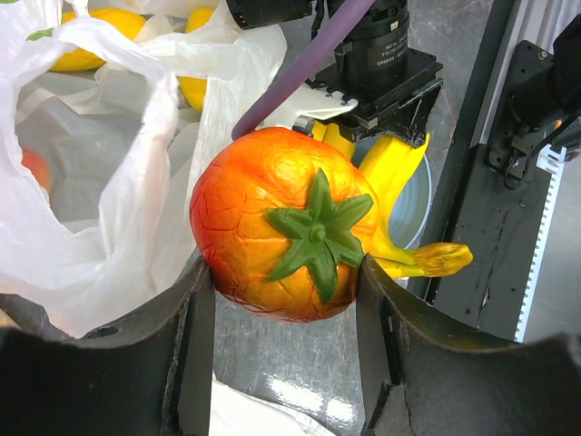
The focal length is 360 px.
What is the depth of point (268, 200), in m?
0.118
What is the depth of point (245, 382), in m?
0.358
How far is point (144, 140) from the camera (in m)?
0.175
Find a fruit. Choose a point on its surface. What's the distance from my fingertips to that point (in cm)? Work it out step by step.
Where the fingertips would meet: at (291, 263), depth ≈ 14.9 cm
Fruit: at (286, 222), depth ≈ 11.6 cm
Ahead = object depth - fingertip depth = 11.6 - 14.9 = -3.3 cm
Right of the fingertips ≈ -0.1 cm
Down from the fingertips ≈ -1.7 cm
Straight-line distance = √(ahead² + right² + down²) = √((-3.3)² + (-0.1)² + (-1.7)²) = 3.7 cm
